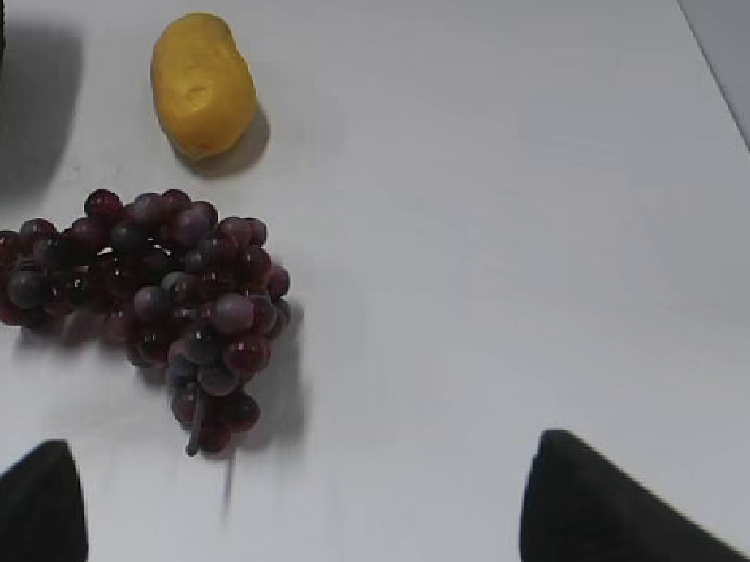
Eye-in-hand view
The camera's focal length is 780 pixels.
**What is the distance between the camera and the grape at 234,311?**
32.1 centimeters.

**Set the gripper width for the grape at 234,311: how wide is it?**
1.8 centimeters.

